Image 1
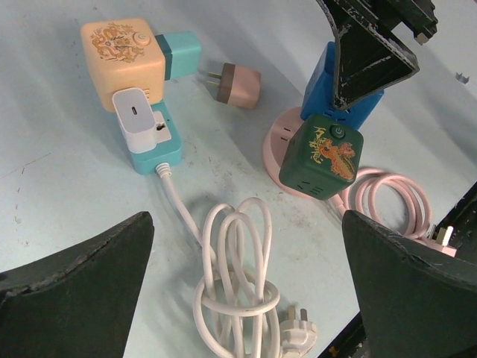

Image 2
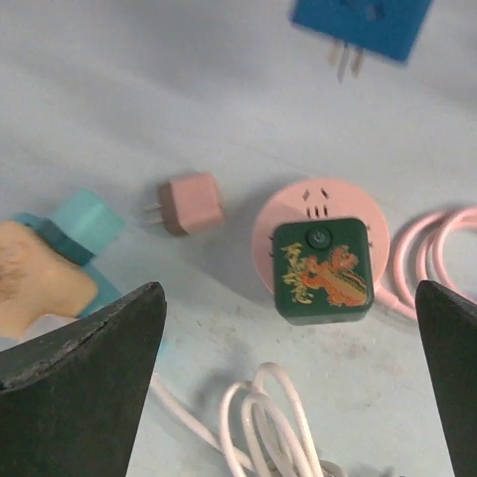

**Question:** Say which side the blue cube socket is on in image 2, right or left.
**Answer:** Right

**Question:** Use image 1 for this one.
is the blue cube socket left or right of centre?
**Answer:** Right

